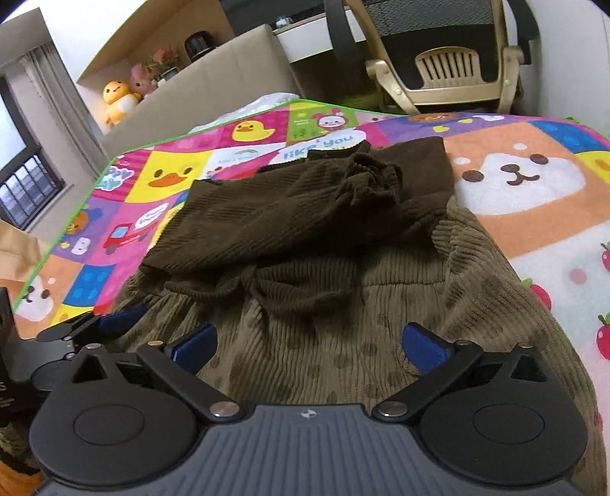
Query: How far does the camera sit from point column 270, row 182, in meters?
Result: approx. 0.257 m
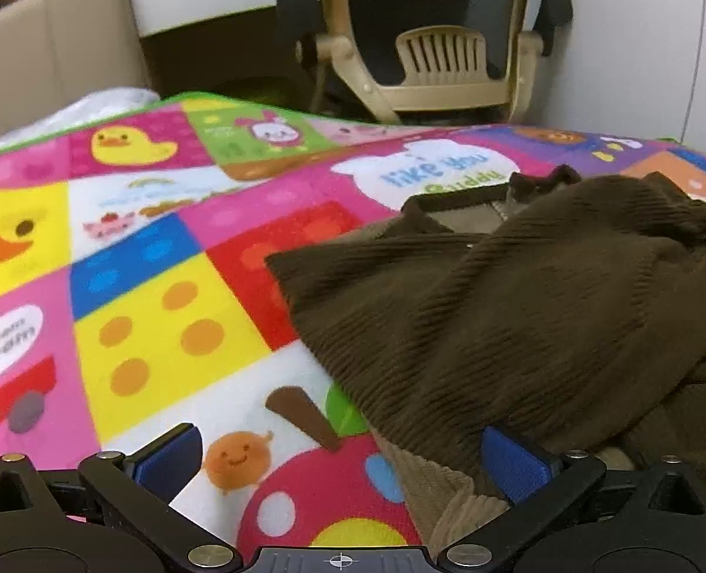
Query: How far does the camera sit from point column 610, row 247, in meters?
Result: approx. 0.189 m
